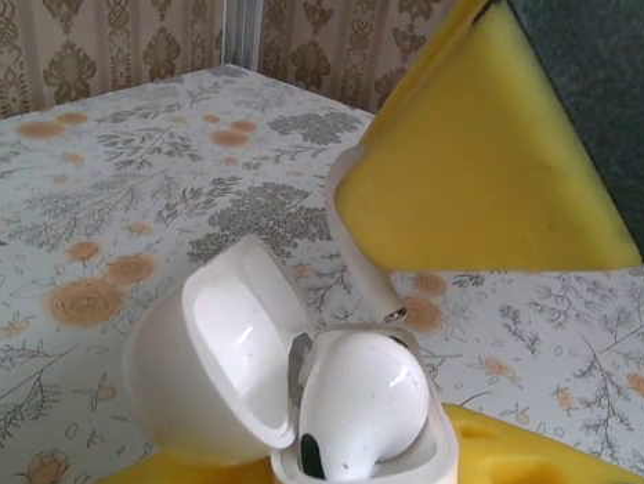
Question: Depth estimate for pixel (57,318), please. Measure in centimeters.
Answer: 33.5 centimeters, roughly.

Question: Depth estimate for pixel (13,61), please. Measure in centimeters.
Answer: 54.9 centimeters, roughly.

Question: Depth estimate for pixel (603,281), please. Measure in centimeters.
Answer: 45.8 centimeters, roughly.

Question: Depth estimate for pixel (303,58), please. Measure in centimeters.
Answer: 80.1 centimeters, roughly.

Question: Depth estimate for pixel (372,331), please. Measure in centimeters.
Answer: 6.5 centimeters, roughly.

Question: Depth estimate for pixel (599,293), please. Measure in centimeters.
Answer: 44.3 centimeters, roughly.

